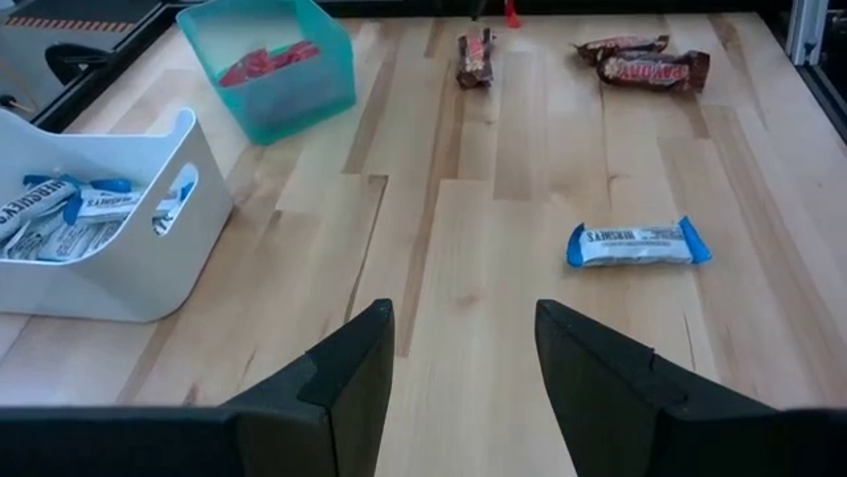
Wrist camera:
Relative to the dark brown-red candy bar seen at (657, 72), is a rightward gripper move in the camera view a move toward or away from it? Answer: toward
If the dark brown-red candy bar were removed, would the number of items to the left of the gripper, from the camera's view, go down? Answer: no
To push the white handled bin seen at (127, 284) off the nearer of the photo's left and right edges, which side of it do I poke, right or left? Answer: right
